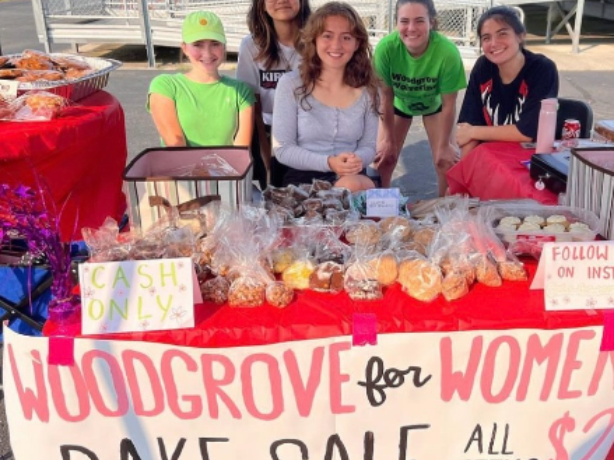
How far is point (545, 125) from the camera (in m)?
2.78
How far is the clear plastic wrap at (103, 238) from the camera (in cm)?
164.8
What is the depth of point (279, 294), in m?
1.62
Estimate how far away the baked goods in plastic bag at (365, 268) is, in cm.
166.9
